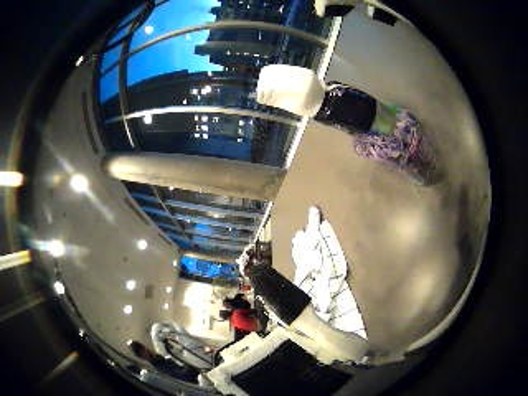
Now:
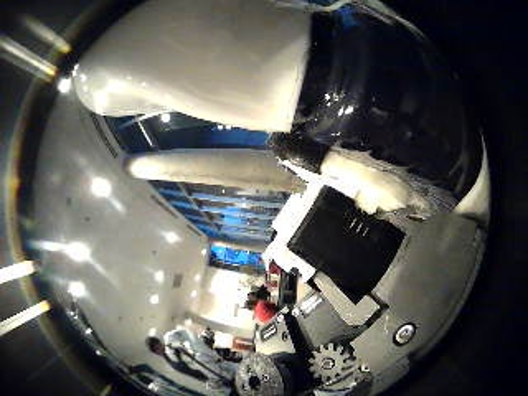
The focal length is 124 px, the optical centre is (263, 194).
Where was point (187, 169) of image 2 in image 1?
[166, 172]
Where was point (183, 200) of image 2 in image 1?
[157, 206]
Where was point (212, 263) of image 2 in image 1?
[183, 275]
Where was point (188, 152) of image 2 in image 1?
[170, 157]
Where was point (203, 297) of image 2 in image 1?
[176, 311]
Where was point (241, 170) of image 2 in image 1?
[219, 178]
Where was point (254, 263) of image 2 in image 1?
[227, 274]
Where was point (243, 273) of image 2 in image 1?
[215, 284]
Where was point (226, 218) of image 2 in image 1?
[199, 227]
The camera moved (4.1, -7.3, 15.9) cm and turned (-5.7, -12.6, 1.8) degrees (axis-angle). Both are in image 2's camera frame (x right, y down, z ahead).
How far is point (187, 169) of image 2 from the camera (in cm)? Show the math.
In image 1: (166, 172)
Lens distortion: too large to triangulate
Estimated depth ~ 167.2 cm
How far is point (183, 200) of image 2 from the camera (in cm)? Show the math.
In image 1: (157, 206)
Lens distortion: too large to triangulate
Estimated depth ~ 400.6 cm
